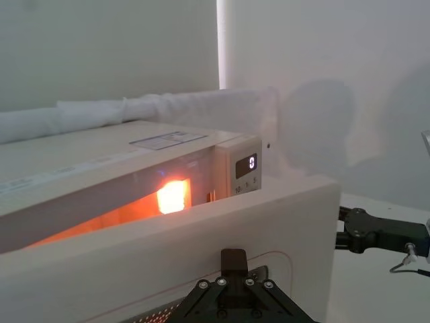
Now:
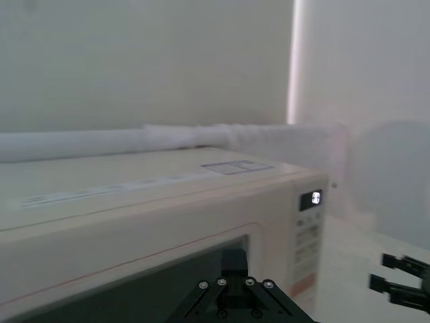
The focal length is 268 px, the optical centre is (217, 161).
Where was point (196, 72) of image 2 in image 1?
[113, 37]
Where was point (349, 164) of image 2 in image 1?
[280, 124]
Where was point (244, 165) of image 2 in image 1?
[176, 138]
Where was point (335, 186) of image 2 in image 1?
[269, 145]
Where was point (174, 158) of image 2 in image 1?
[97, 138]
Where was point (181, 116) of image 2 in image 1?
[102, 88]
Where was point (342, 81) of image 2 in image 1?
[268, 42]
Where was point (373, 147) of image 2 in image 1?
[300, 106]
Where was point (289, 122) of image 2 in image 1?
[221, 87]
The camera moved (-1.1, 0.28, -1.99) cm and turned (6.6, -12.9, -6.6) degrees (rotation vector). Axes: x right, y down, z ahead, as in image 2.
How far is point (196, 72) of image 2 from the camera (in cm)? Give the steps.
In image 1: (113, 37)
Lens distortion: small
Corrected for the turn = (113, 37) rotated by (-6.6, 12.9, 6.6) degrees = (192, 71)
Parallax in x = 192 - 196 = -4 px, too small to triangulate
Depth ≈ 72.7 cm
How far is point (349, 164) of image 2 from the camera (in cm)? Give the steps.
In image 1: (280, 124)
Lens distortion: small
Corrected for the turn = (280, 124) rotated by (-6.6, 12.9, 6.6) degrees = (350, 165)
Parallax in x = 350 - 349 = 1 px, too small to triangulate
Depth ≈ 96.6 cm
